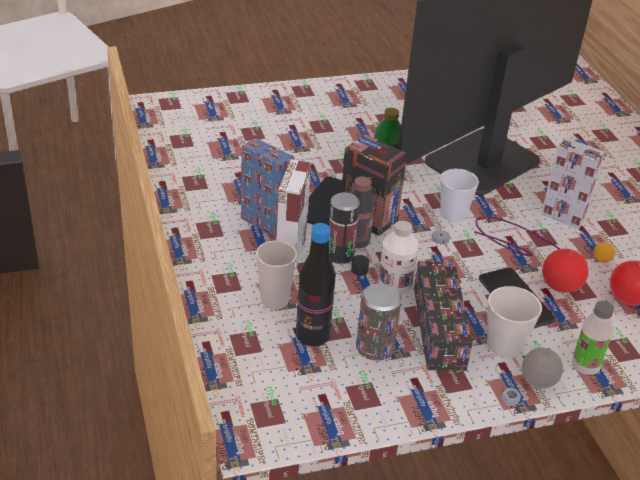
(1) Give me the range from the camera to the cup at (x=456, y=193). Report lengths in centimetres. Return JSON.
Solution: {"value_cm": 190}
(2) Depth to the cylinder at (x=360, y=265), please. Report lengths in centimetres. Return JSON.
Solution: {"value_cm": 179}
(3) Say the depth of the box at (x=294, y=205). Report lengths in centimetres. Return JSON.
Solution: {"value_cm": 172}
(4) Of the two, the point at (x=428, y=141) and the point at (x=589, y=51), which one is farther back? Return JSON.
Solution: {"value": "point at (x=589, y=51)"}
